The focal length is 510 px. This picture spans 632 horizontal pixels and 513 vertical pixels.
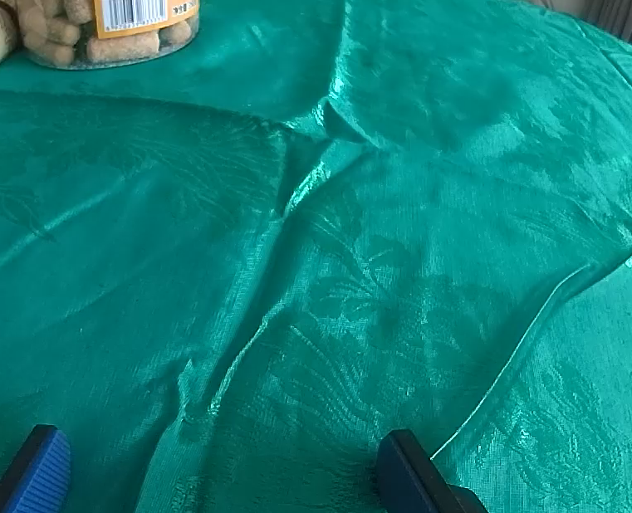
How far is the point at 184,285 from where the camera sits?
144mm

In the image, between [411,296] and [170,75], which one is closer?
[411,296]

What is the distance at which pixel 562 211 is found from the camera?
201 millimetres

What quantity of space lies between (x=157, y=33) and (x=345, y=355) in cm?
19.3

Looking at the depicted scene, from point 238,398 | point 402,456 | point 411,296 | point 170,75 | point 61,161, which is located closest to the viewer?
point 402,456

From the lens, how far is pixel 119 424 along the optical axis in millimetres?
112

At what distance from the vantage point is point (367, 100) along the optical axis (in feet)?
0.77

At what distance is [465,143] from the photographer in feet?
0.73

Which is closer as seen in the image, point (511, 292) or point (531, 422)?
point (531, 422)

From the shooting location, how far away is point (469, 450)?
4.80 inches

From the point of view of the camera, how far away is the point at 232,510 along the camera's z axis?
10.2 cm

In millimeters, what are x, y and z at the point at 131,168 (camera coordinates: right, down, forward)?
(-67, -33, 178)

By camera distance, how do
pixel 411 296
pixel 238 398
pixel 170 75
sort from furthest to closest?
1. pixel 170 75
2. pixel 411 296
3. pixel 238 398

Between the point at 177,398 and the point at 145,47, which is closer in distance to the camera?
the point at 177,398

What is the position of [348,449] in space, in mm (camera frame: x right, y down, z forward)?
(9, 46, 117)

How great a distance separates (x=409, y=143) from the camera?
0.21 metres

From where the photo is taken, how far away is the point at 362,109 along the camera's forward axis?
0.23m

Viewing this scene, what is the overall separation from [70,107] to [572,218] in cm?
22.2

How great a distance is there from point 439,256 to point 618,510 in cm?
9.9

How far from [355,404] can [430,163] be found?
116 mm

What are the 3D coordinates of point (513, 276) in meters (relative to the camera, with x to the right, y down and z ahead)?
(0.069, 0.006, 0.168)

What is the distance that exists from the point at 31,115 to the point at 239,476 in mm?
181

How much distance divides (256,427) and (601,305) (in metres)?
0.13
